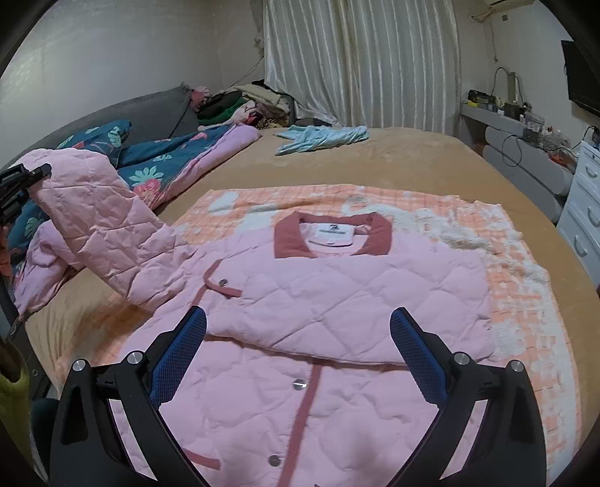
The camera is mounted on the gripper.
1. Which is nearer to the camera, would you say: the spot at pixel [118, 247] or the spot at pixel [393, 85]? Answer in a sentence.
Between the spot at pixel [118, 247] and the spot at pixel [393, 85], the one closer to the camera is the spot at pixel [118, 247].
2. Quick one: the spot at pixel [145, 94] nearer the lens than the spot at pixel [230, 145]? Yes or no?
no
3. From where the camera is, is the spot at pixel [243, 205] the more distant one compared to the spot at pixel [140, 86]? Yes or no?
no
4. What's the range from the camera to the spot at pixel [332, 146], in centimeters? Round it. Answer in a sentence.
In this image, the depth of the spot at pixel [332, 146] is roughly 104 cm.
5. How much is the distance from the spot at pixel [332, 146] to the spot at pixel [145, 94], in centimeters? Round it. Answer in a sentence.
The distance of the spot at pixel [332, 146] from the spot at pixel [145, 94] is about 176 cm.
